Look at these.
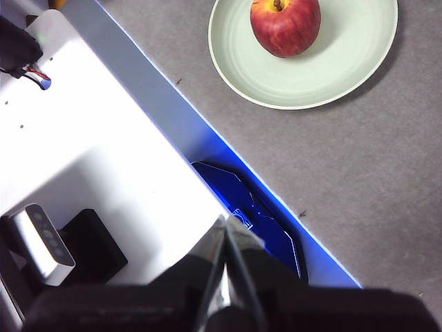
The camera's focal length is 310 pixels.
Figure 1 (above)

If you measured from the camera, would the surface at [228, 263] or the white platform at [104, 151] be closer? the surface at [228, 263]
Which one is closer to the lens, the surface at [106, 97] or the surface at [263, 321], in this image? the surface at [263, 321]
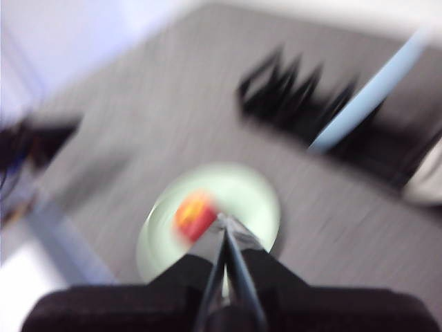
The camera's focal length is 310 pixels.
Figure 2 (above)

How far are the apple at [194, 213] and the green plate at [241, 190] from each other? approximately 0.116 meters
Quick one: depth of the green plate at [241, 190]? approximately 0.511 meters
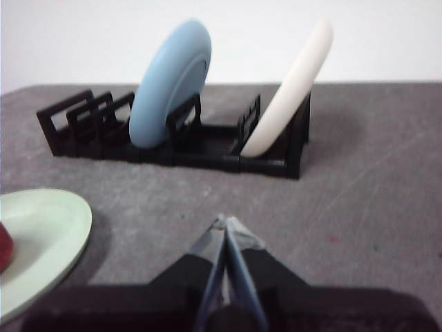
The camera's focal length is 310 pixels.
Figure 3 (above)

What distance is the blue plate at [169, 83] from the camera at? approximately 0.367 meters
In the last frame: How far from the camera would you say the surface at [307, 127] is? approximately 0.485 meters
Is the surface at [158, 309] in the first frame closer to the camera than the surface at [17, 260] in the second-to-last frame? yes
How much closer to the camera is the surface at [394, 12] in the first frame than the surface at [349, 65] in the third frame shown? 0.392 meters
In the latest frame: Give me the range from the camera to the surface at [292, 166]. approximately 0.390 meters
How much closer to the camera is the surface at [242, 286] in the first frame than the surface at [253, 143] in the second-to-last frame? 0.487 meters
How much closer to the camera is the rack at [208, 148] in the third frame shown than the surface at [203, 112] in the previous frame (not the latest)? 0.175 meters
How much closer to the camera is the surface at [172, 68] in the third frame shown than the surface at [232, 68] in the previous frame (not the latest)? 0.387 meters
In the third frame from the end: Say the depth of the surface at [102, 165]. approximately 0.398 meters
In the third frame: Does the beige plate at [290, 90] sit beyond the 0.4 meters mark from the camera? no
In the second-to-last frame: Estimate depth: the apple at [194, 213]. approximately 0.420 meters
